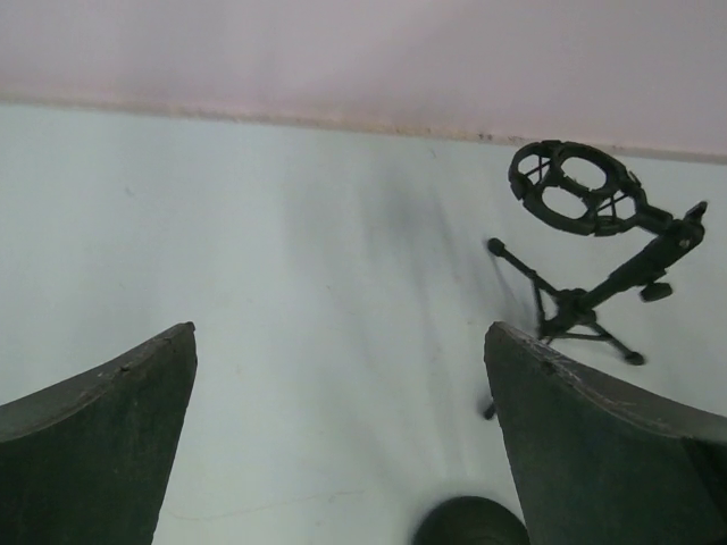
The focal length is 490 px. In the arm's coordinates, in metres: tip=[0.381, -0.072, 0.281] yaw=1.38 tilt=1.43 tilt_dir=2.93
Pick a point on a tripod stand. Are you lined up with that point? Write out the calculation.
Tripod stand: pixel (677, 233)
Spot straight below the gripper: (275, 480)
Error right in the image: about 0.253 m
Error up in the image: about 0.137 m
Image right, in the arm's axes = (cos(yaw), sin(yaw)) = (cos(1.38), sin(1.38)) = (0.190, 0.982)
Image up, in the arm's axes = (-sin(yaw), cos(yaw)) = (-0.982, 0.190)
Move = error right * image right + error up * image up = 0.253 * (0.190, 0.982) + 0.137 * (-0.982, 0.190) = (-0.086, 0.274) m
Goal = tip + move = (0.381, -0.072) + (-0.086, 0.274) = (0.295, 0.202) m
Length of the move = sqrt((-0.086)^2 + 0.274^2) = 0.287 m
Lined up (within 0.02 m)? 0.287 >= 0.02, so no
